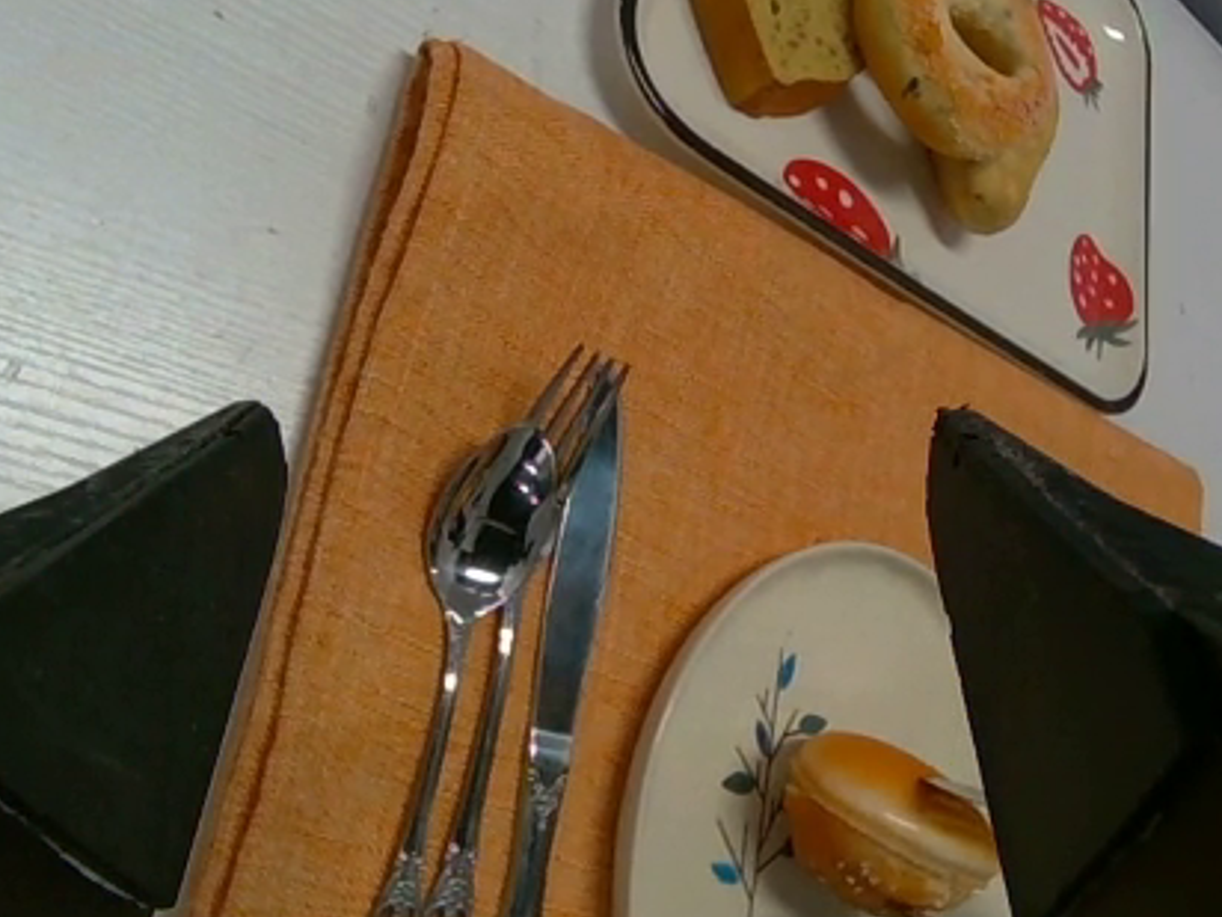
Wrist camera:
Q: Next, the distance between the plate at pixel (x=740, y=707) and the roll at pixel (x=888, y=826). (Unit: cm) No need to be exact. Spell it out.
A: six centimetres
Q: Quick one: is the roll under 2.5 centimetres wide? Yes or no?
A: no
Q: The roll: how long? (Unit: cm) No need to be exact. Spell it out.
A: seven centimetres
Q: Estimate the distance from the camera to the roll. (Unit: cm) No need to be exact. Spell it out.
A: thirty-four centimetres
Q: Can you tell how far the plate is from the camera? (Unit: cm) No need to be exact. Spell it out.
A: thirty-seven centimetres
